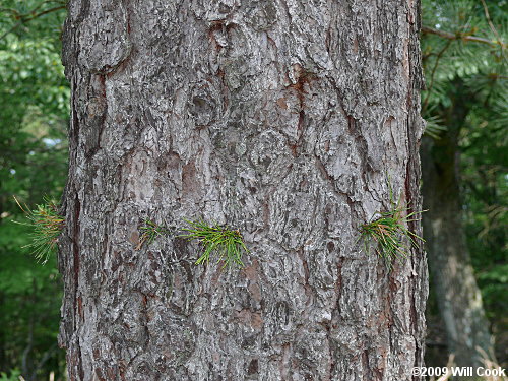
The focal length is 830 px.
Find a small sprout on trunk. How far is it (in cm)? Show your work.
Location: (43, 228)
Edge pixels: (44, 198), (44, 263)
Apparent size = 263 − 198 = 65 px
Actual size ≈ 9.6 cm
Depth = focal length × actual size / apparent size = 830 × 9.6 / 65 = 122.6 cm
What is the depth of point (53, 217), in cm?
121.7
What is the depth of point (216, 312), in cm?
108.0
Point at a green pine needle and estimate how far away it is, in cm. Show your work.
Location: (216, 243)
Edge pixels: (184, 228), (248, 252)
Apparent size = √((248 − 184)² + (252 − 228)²) = 68 px
Actual size ≈ 8.9 cm
Depth = focal length × actual size / apparent size = 830 × 8.9 / 68 = 108.6 cm
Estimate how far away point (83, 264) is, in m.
1.143
